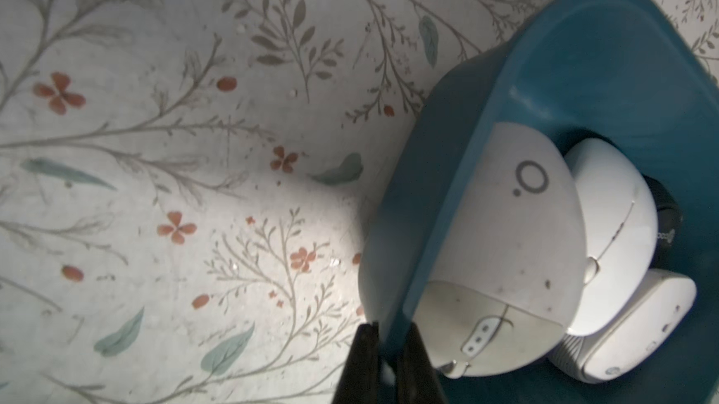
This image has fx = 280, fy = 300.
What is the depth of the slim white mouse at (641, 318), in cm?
16.3
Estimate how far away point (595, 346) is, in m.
0.166
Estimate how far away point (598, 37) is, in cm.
10.3
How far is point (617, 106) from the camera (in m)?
0.139
